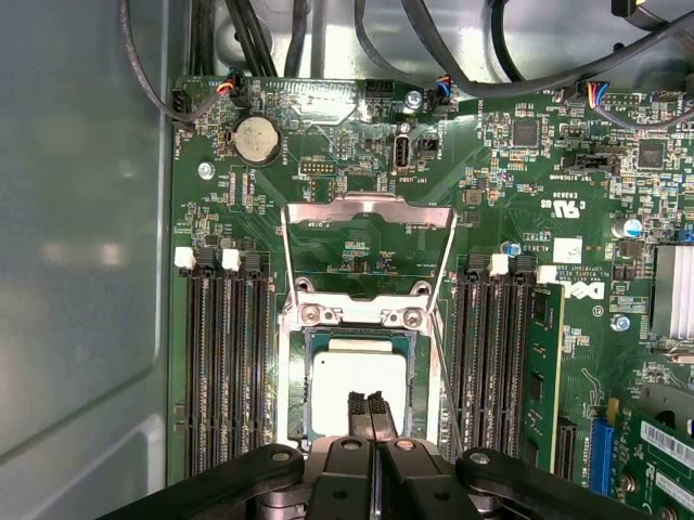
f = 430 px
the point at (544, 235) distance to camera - 200 mm
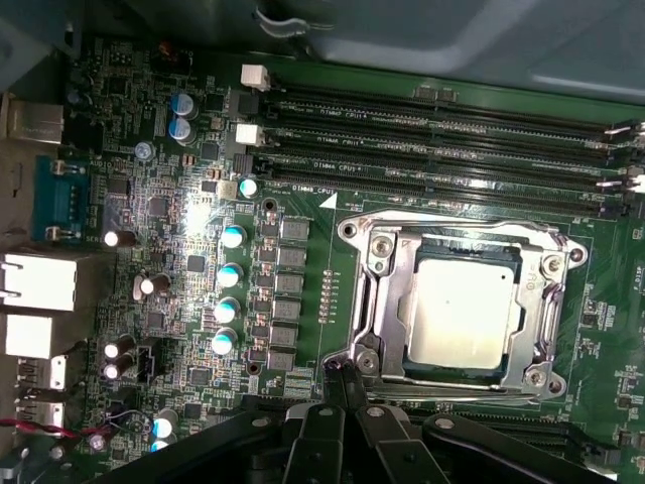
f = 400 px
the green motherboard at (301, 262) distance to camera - 154 mm
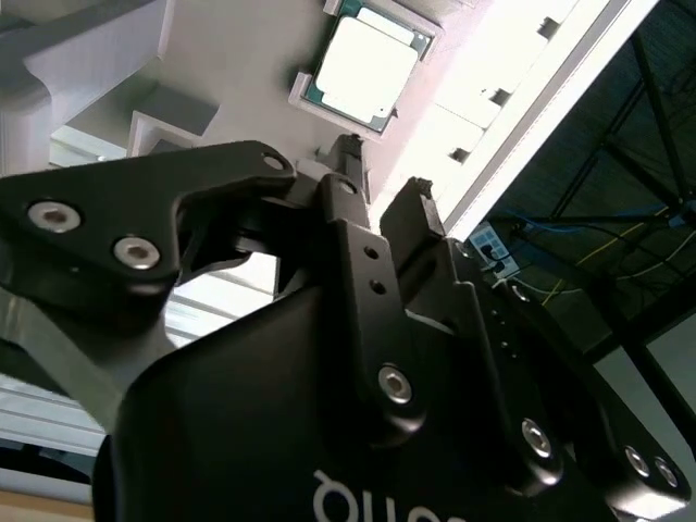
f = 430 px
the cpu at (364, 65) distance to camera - 214 mm
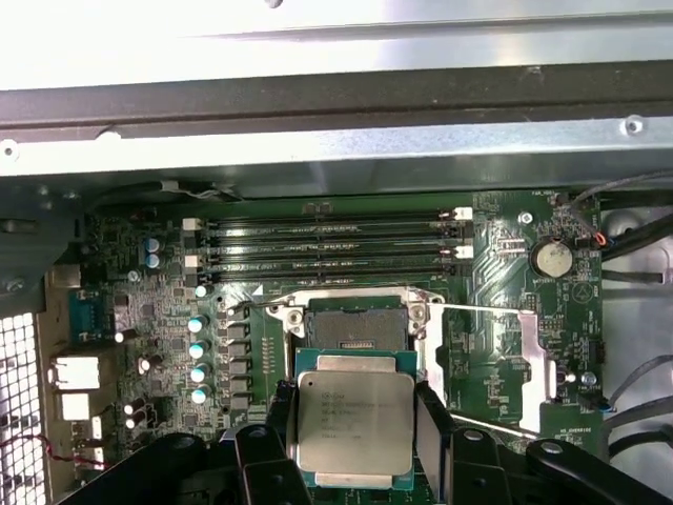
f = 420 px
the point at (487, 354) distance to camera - 244 mm
